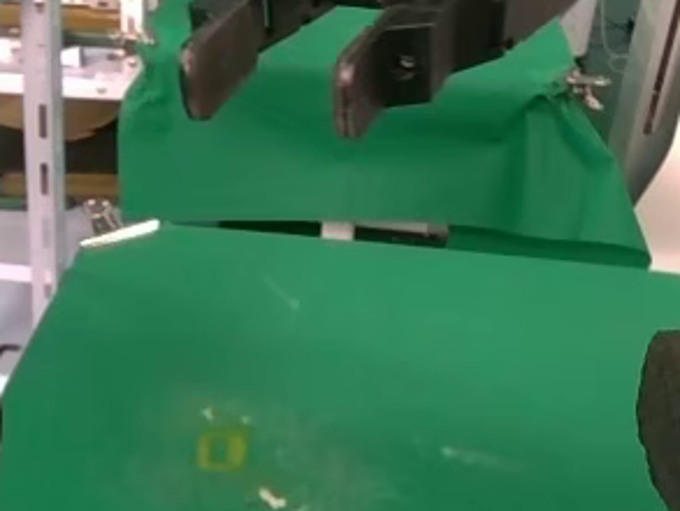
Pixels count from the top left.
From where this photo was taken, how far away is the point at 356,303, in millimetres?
822 millimetres
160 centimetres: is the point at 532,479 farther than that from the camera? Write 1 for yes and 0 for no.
0
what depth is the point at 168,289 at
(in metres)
0.814 metres
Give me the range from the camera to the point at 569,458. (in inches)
27.1 inches
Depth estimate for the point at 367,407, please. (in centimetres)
71.4 centimetres
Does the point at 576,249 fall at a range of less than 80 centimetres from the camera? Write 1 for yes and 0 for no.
0
